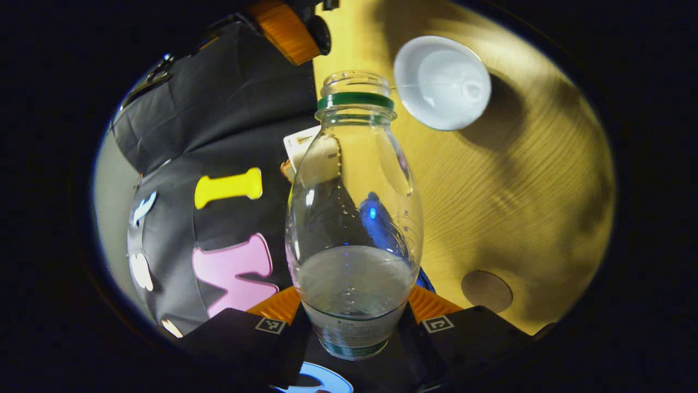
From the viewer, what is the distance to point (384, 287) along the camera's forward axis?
6.7 cm

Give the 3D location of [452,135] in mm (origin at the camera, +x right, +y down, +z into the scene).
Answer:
(100, -70, 136)

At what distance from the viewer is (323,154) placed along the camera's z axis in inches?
2.61

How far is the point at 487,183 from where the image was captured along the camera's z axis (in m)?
0.117

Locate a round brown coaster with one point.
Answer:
(486, 291)

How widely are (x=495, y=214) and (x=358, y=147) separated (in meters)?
0.145

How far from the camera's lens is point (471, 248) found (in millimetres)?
161

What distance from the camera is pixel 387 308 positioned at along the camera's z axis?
67mm

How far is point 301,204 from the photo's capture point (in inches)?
2.70

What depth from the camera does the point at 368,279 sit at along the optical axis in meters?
0.065

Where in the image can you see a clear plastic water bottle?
(354, 218)

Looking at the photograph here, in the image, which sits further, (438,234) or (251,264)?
(251,264)

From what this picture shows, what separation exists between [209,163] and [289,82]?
0.515m

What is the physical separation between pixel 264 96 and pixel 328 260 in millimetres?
775

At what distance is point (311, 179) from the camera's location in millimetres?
67

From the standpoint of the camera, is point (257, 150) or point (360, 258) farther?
point (257, 150)

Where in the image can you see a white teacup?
[441,82]

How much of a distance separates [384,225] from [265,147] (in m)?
0.643

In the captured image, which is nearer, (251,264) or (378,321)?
(378,321)

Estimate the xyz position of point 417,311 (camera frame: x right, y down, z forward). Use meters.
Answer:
(0.038, 0.070, 0.071)
